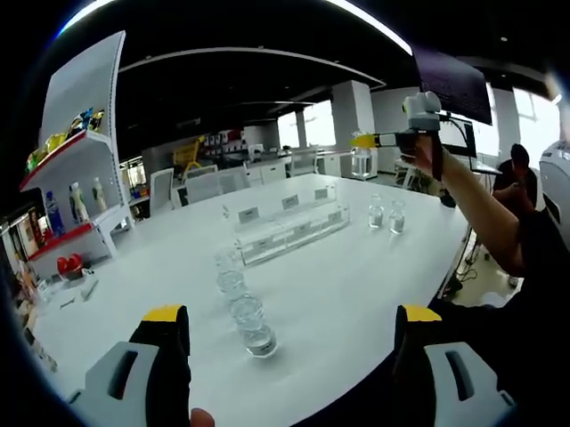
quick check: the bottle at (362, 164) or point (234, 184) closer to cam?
The bottle at (362, 164).
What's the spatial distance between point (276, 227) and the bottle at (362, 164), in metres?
0.253 metres.
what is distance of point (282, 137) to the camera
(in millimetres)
5760 millimetres.
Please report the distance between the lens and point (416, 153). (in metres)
0.297 metres.
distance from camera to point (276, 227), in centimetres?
47.1 centimetres.
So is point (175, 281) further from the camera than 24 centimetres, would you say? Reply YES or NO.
YES.
